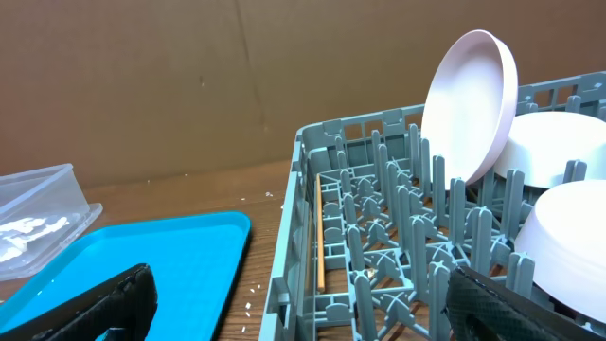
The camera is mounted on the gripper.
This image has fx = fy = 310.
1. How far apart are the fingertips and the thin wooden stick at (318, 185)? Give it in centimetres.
approx 39 centimetres
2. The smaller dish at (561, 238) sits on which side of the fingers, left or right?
Right, as far as I can tell.
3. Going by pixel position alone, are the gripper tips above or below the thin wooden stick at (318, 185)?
The gripper tips appear below the thin wooden stick at (318, 185) in the picture.
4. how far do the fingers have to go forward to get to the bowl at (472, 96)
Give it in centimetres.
Something like 30 centimetres.
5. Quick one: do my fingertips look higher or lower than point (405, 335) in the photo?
The fingertips are higher in the photo.
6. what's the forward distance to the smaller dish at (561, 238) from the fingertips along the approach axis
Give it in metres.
Something like 0.10 metres.
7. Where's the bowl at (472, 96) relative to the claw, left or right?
Right.
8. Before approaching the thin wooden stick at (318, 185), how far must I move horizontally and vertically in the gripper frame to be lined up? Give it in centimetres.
Move the gripper 3 centimetres right and 15 centimetres down.
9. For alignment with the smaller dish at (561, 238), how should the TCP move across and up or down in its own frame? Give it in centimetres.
The in-plane displacement from the gripper axis to the smaller dish at (561, 238) amounts to 18 centimetres right and 6 centimetres down.
